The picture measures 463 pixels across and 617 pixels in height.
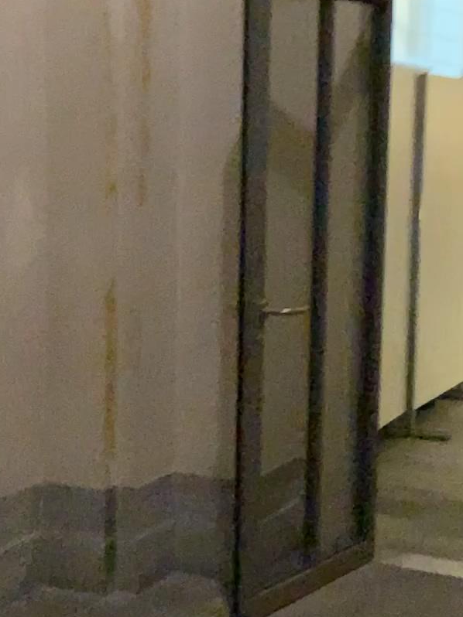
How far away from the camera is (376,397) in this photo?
4.84m

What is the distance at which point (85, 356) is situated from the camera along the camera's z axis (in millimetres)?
4249

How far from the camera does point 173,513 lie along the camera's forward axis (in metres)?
4.42

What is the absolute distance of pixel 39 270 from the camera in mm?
4191

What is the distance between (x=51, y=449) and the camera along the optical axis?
4.27m

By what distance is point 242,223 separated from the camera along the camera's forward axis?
4.42 meters

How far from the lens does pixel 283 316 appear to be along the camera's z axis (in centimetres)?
458

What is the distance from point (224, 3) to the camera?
14.1 ft

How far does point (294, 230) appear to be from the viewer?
4.55 meters
